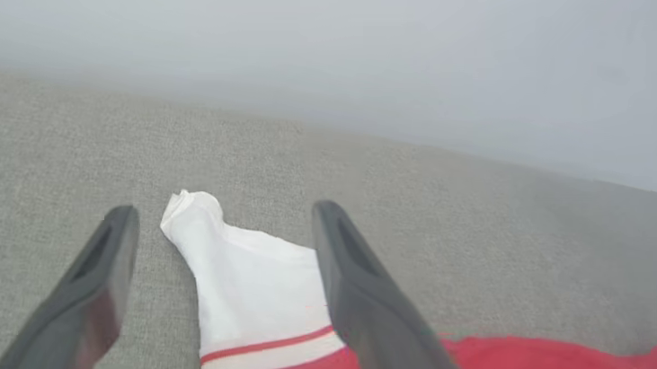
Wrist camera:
What's the depth to the garment @ (249, 297)?
263 mm
Who's farther from the camera here, the surface at (363, 304) or the surface at (601, 283)?
The surface at (601, 283)
How far off is the surface at (139, 65) from whoever took this picture?
543 mm
Give the depth of the surface at (500, 72) relative to the camera.
653 mm
Taking the surface at (292, 147) as the reference, how far behind it is the surface at (483, 170) in depth?
89 mm
camera to the surface at (159, 352) distance pls
230 mm
What's the spatial distance between the garment @ (249, 297) and the surface at (363, 304)?
197 mm
